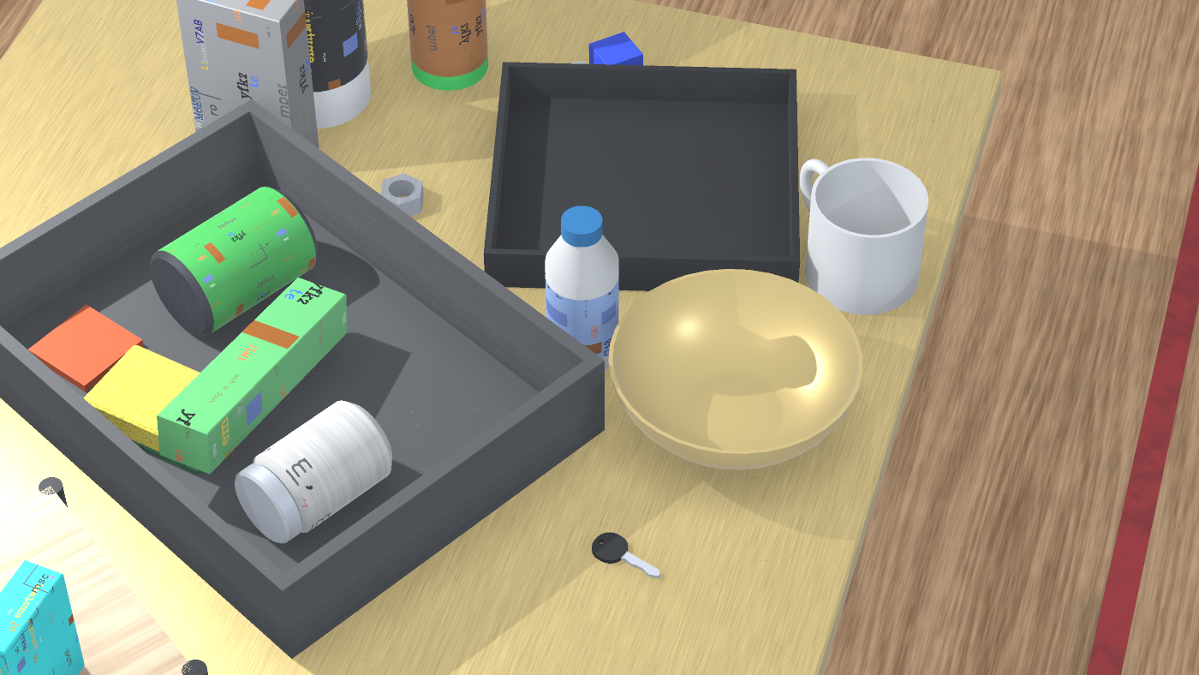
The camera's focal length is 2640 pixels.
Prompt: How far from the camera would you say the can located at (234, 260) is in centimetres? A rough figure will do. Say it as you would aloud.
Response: One hundred ninety-eight centimetres.

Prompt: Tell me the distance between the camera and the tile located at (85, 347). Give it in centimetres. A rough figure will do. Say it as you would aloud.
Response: Two hundred centimetres.

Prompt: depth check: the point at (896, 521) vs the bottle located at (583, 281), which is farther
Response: The point at (896, 521).

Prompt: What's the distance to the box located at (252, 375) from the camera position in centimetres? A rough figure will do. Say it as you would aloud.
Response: One hundred eighty-nine centimetres.

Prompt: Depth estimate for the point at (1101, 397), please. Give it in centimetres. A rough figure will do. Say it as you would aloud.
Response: Two hundred eighty-seven centimetres.

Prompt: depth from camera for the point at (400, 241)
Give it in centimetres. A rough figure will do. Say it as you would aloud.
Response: Two hundred one centimetres.

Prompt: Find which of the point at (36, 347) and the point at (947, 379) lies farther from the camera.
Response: The point at (947, 379).

